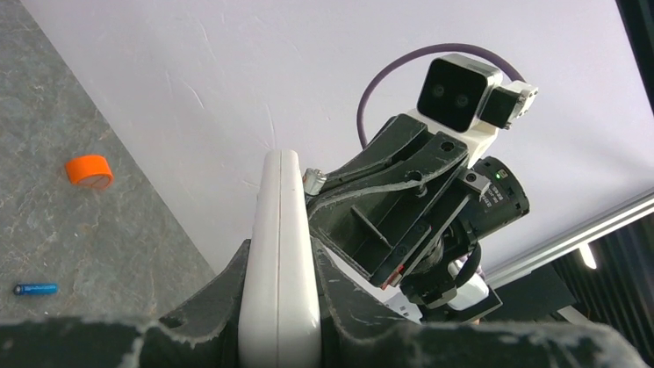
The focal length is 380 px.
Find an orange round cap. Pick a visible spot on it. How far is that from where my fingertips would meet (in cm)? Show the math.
Where the fingertips would meet: pixel (282, 247), depth ≈ 14.9 cm
Orange round cap: pixel (89, 171), depth ≈ 53.3 cm
Ahead = object depth - fingertip depth = 53.3 - 14.9 = 38.4 cm
Right of the fingertips ≈ -27.9 cm
Down from the fingertips ≈ -5.8 cm
Total distance = sqrt(ahead^2 + right^2 + down^2) = sqrt(38.4^2 + (-27.9)^2 + (-5.8)^2) = 47.8 cm
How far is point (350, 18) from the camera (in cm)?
70.0
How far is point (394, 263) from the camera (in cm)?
22.7
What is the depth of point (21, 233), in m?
0.41
